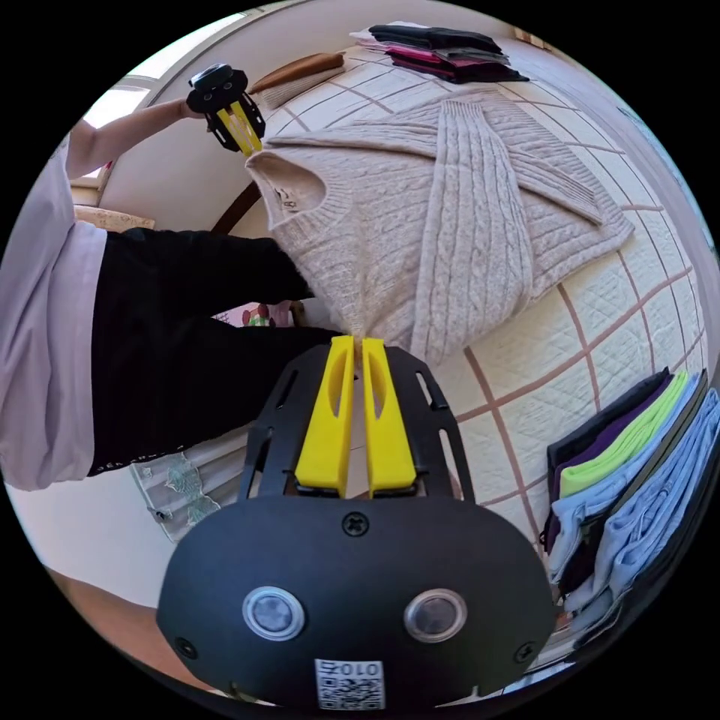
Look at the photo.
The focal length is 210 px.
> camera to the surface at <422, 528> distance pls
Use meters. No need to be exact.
0.04 m.
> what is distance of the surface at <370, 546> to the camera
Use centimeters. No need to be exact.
4 cm.
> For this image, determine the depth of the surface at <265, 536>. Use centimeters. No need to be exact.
4 cm.
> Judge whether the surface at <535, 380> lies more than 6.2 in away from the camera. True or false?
True.
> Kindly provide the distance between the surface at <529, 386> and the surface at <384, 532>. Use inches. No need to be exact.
10 in.
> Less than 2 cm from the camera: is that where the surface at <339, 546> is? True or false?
False.
